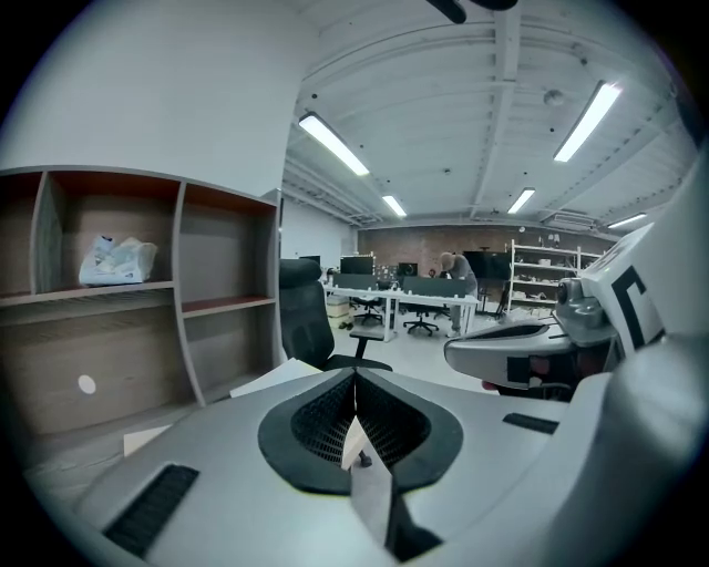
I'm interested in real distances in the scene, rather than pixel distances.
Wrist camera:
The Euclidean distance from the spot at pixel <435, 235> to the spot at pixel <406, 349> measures 3.62m.
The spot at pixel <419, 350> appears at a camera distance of 2.22m.
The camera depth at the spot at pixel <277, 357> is 0.49m.
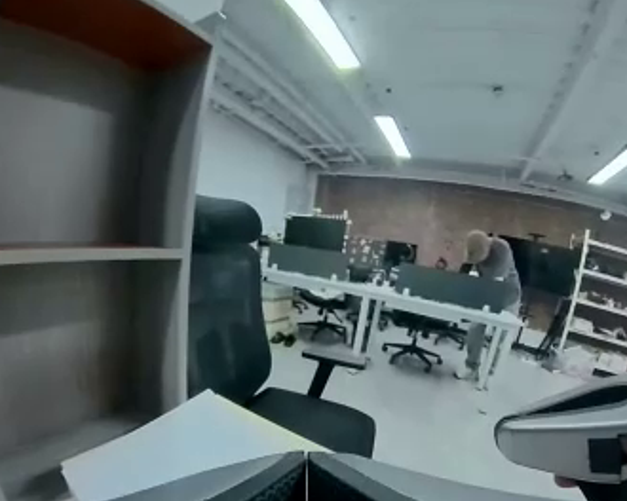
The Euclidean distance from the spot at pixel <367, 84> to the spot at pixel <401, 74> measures 0.43m.
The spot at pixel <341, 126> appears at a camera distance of 4.18m.
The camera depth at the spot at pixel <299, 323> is 3.48m.
